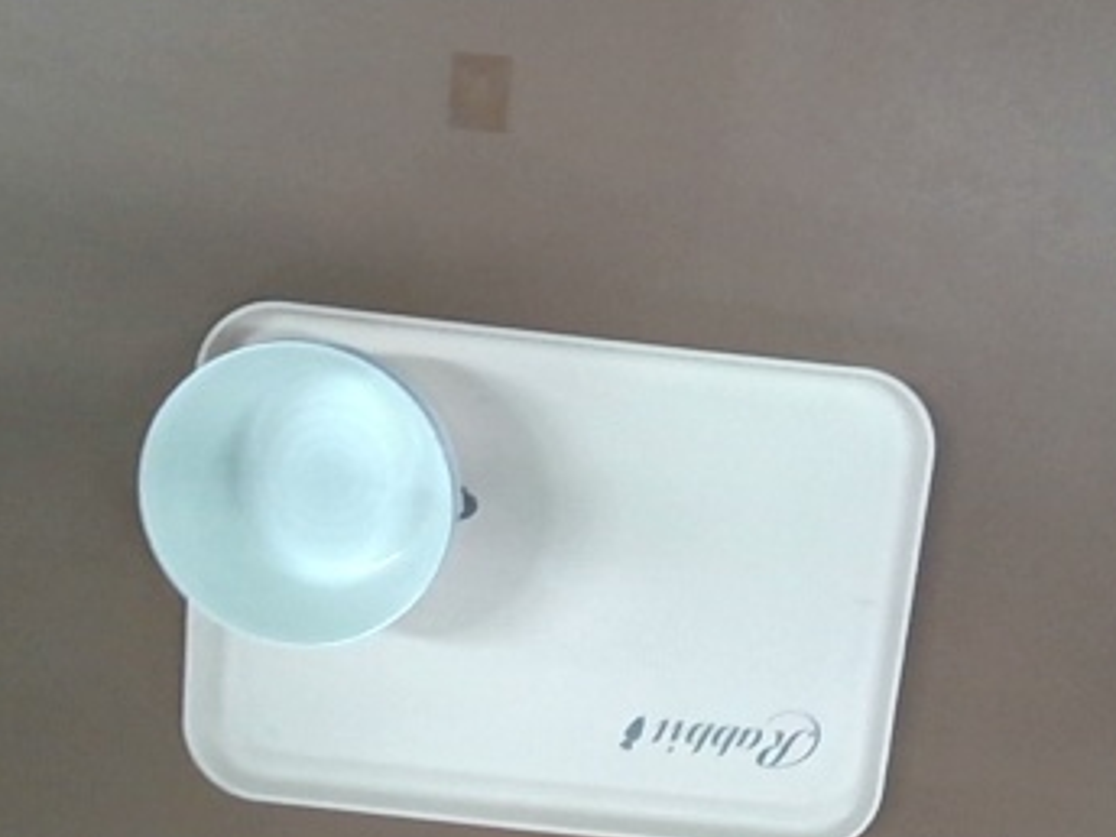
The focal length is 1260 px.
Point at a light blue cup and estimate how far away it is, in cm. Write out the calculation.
Position in the image: (296, 485)
Opposite edges: (153, 421), (440, 565)
Span in pixels = sqrt((440 - 153)^2 + (565 - 421)^2) = 321 px
True span: about 11.9 cm
Depth = focal length * true span / span in pixels = 1260 * 11.9 / 321 = 46.7 cm
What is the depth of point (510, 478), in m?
0.533
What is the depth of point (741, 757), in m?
0.558
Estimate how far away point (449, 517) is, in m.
0.477
